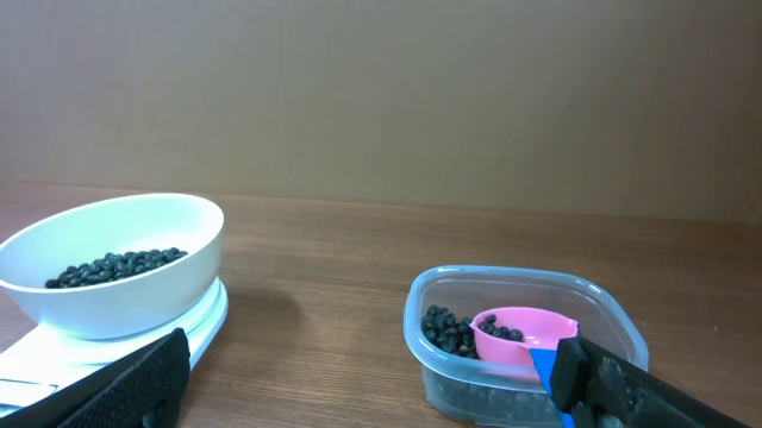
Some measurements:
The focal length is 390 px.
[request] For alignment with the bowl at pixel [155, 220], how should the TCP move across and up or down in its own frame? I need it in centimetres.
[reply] To line the gripper up with the bowl at pixel [155, 220] in its own frame, it should move 23.1cm to the left and 10.0cm down.
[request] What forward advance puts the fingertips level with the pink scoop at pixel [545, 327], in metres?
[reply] Around 0.172m forward.
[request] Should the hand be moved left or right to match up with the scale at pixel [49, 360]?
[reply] Looks like left.
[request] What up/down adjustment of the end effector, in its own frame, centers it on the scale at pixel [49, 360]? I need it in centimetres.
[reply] The up/down move of the end effector in its own frame that lines it up with the scale at pixel [49, 360] is 15.8cm down.
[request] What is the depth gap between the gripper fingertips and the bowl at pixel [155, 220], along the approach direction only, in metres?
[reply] Around 0.285m to go.
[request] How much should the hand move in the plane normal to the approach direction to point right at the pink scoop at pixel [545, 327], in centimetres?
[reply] The gripper should go 13.4cm to the right and 14.0cm down.
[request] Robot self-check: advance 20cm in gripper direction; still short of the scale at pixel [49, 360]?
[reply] No.
